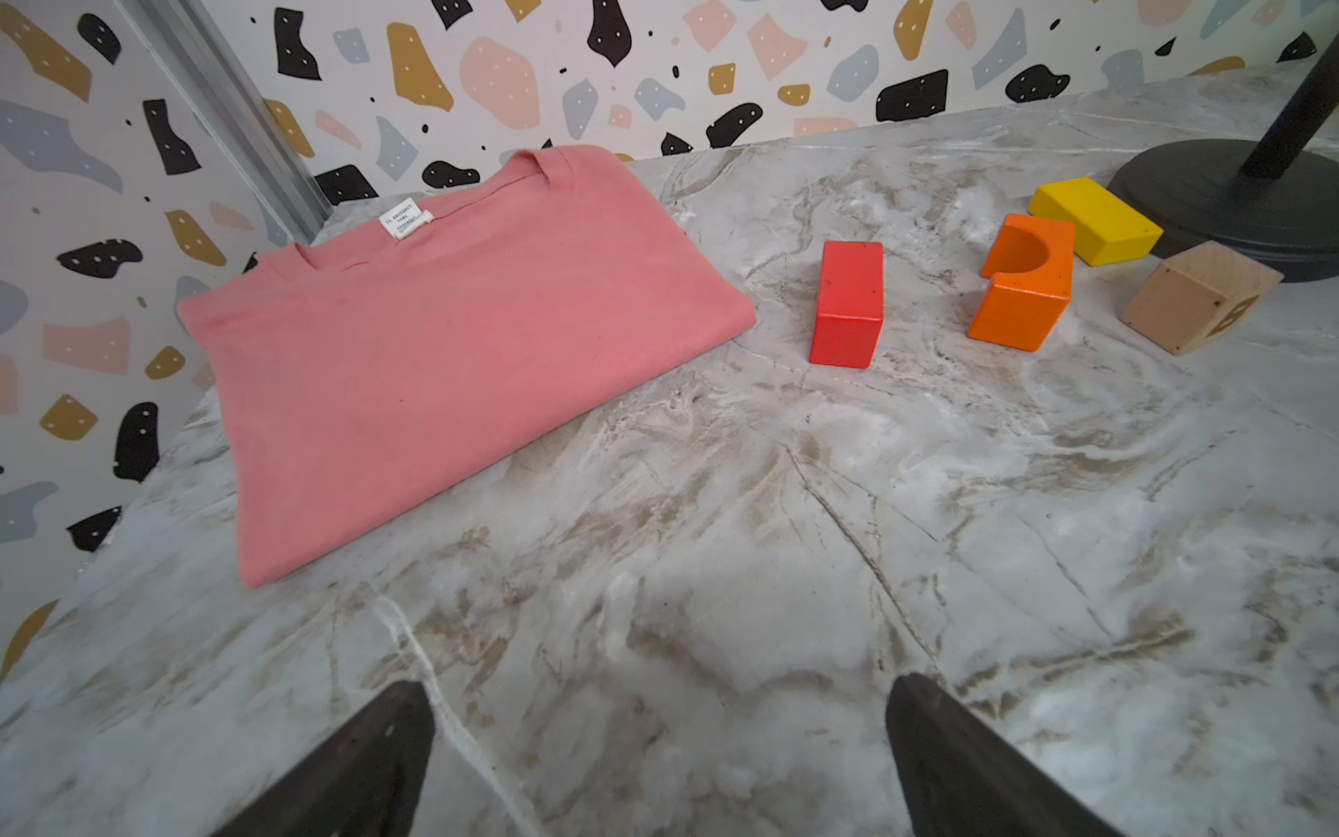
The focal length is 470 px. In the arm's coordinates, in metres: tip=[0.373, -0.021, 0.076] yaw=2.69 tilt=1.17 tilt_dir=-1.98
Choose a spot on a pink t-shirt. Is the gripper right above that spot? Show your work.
Pink t-shirt: at (402, 358)
Where the gripper would land: (684, 750)
Error right in the picture ≈ -0.150 m
Error up in the picture ≈ 0.174 m
Picture right, in the arm's axes = (cos(yaw), sin(yaw)) = (cos(2.69), sin(2.69)) = (-0.900, 0.436)
Picture up, in the arm's axes = (-sin(yaw), cos(yaw)) = (-0.436, -0.900)
Move = error right · picture right + error up · picture up = -0.150 · (-0.900, 0.436) + 0.174 · (-0.436, -0.900) = (0.059, -0.222) m
New position = tip + move = (0.373, -0.021) + (0.059, -0.222) = (0.432, -0.243) m
Distance to move = √(0.059² + (-0.222)²) = 0.230 m
Lined up (within 0.02 m)? 0.230 ≥ 0.02, so no
